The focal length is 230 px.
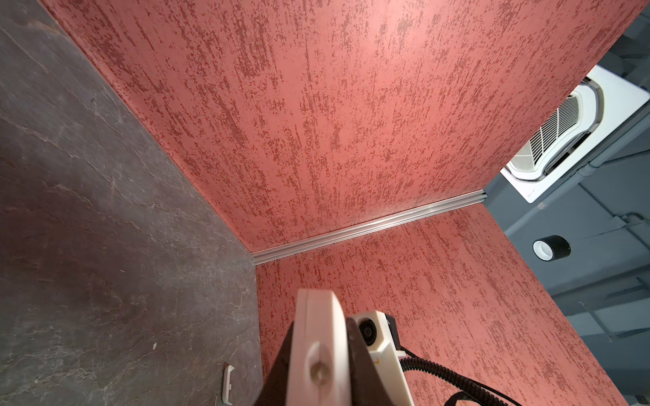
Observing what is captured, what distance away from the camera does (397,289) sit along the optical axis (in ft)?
2.569

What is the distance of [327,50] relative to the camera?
0.358 metres

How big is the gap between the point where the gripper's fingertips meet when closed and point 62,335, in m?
0.242

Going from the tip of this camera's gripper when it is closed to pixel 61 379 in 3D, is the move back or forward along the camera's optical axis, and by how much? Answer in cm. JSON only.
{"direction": "forward", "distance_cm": 8.8}

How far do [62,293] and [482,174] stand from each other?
1.014 m

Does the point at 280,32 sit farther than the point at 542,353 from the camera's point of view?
No

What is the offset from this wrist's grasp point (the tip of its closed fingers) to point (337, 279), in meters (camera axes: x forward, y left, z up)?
(0.719, -0.054, -0.210)

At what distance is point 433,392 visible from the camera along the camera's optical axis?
2.093 feet

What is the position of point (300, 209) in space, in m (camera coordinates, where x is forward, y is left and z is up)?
(0.705, 0.068, -0.024)

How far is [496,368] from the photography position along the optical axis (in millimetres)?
654

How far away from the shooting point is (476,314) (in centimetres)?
72.7

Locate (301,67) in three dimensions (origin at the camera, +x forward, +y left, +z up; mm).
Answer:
(369, 33, 203)

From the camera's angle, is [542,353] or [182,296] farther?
[542,353]

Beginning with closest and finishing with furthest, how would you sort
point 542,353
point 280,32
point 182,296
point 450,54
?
1. point 280,32
2. point 182,296
3. point 450,54
4. point 542,353

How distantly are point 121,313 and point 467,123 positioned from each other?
28.58 inches

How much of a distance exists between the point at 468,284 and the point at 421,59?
2.291 feet

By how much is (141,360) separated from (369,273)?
67.5 centimetres

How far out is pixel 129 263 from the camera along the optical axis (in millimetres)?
273

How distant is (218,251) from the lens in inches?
20.88

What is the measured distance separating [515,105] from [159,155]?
78.3 centimetres

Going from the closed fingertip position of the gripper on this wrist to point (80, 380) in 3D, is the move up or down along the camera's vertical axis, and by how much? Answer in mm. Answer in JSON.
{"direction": "down", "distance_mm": 92}

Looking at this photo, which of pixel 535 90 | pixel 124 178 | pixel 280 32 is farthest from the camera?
pixel 535 90

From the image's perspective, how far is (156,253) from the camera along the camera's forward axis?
12.71 inches

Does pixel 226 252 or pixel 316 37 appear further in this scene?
pixel 226 252

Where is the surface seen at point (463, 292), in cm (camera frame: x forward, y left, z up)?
(76.4, -47.2, -28.6)

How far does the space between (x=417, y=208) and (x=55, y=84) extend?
3.080 feet

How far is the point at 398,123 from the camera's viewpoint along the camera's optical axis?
1.680 feet
